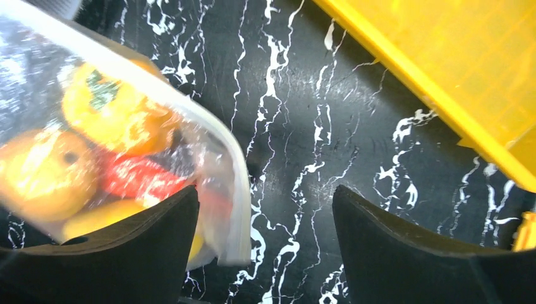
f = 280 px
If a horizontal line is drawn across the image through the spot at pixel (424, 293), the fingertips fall above it.
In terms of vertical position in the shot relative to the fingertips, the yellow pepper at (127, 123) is further up.
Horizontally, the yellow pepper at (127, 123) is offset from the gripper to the left.
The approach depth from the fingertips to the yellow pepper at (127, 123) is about 6.1 centimeters.
